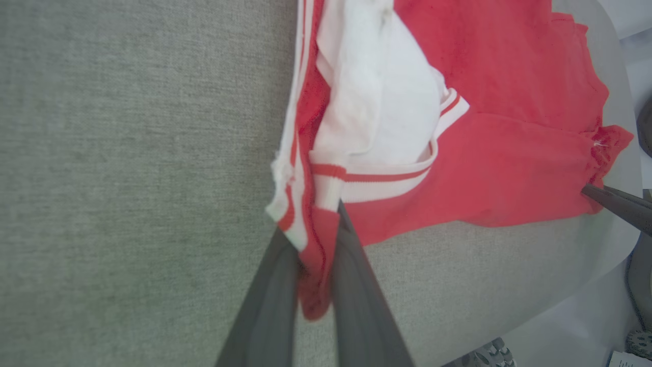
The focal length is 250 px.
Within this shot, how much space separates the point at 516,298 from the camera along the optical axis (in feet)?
0.724

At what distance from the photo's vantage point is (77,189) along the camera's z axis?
0.313 feet

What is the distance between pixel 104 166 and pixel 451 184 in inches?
7.70

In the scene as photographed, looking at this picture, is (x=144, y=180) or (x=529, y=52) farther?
(x=529, y=52)

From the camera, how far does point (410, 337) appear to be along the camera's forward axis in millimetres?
169

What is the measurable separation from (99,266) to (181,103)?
7.6cm

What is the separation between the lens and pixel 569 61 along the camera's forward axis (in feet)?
0.864

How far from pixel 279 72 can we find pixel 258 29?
24 millimetres

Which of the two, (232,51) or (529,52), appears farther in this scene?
(529,52)

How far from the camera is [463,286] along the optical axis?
0.188 m

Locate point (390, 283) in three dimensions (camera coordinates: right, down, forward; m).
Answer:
(0.042, 0.070, 0.159)

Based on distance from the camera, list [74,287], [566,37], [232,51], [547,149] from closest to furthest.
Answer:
[74,287]
[232,51]
[547,149]
[566,37]

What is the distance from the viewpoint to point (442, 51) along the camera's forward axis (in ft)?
0.595

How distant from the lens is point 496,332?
21.3 cm

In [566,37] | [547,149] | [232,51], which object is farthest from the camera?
[566,37]

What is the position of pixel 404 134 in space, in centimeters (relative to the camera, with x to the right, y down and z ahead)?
(3.9, -1.9, 12.3)

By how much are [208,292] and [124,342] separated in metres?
0.037

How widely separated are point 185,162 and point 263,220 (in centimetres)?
4.4

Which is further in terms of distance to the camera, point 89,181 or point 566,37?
point 566,37

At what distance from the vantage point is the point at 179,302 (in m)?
0.109

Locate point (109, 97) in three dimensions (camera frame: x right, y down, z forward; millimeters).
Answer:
(-89, -31, 101)

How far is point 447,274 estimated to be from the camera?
0.591ft
